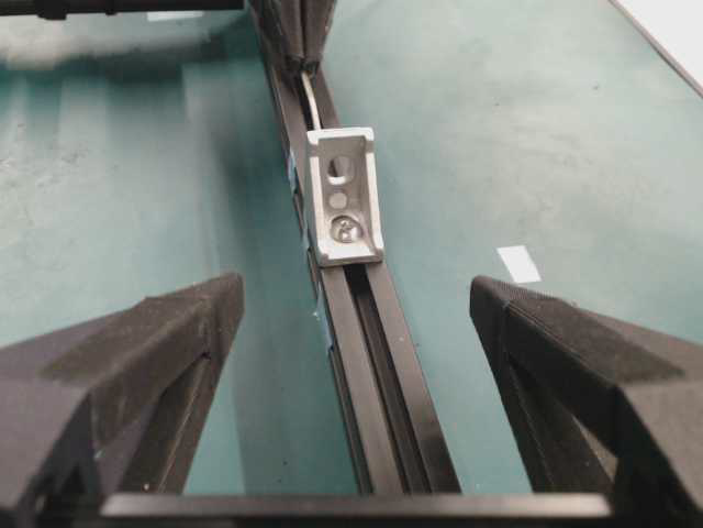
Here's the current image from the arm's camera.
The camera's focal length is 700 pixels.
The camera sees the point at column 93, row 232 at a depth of 25.4 cm.
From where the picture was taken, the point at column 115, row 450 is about 12.8 cm away.
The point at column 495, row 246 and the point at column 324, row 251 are 8.9 cm apart.
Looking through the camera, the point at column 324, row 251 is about 19.6 cm away.
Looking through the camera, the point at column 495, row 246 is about 26.0 cm away.
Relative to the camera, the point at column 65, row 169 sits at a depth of 27.8 cm.
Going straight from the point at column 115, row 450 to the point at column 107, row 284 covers 11.9 cm.
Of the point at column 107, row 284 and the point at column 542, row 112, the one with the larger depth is the point at column 542, row 112.
